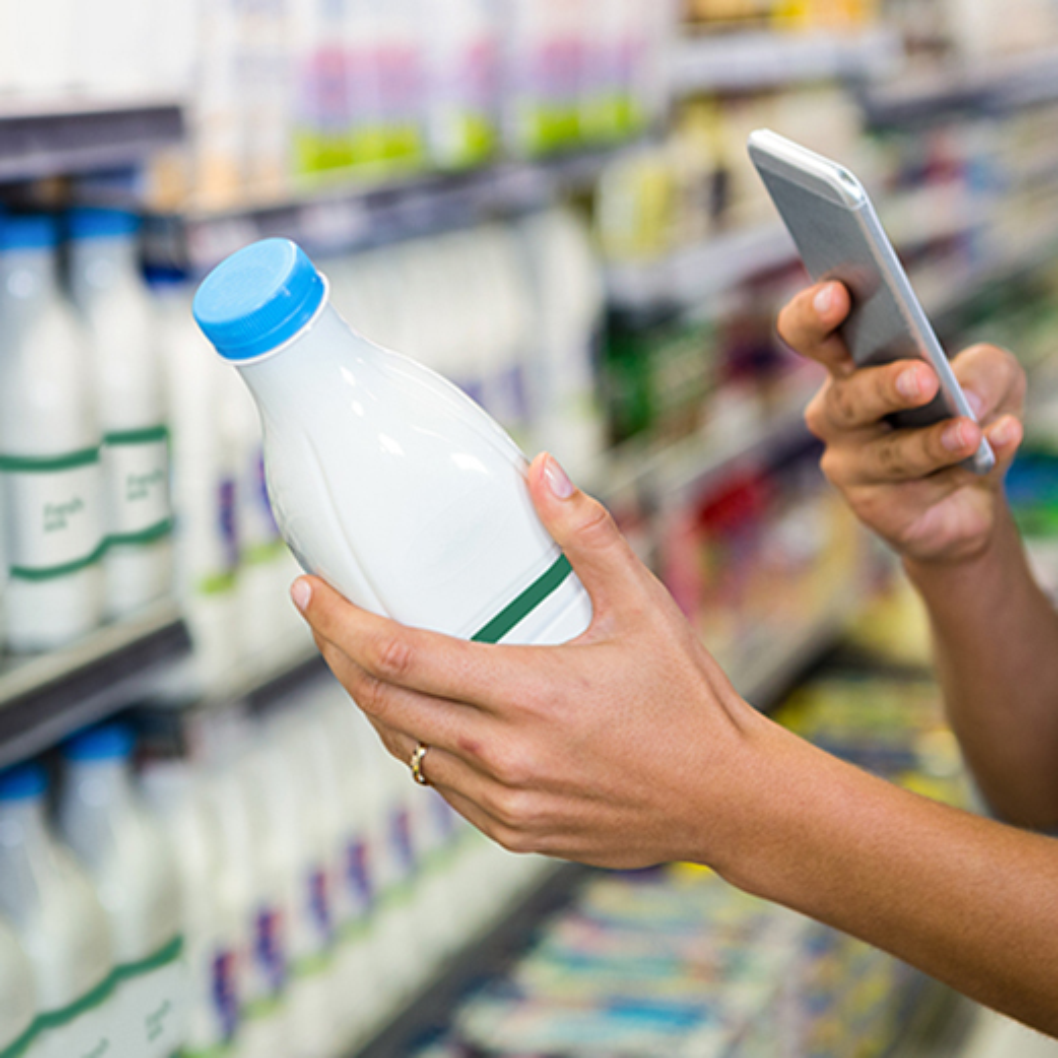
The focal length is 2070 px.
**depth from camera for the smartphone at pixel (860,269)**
31.9 in

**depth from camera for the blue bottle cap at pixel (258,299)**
26.4 in

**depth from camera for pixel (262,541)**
40.3 in

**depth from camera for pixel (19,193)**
36.6 in

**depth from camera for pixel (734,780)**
27.6 in

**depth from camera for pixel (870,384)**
34.1 in

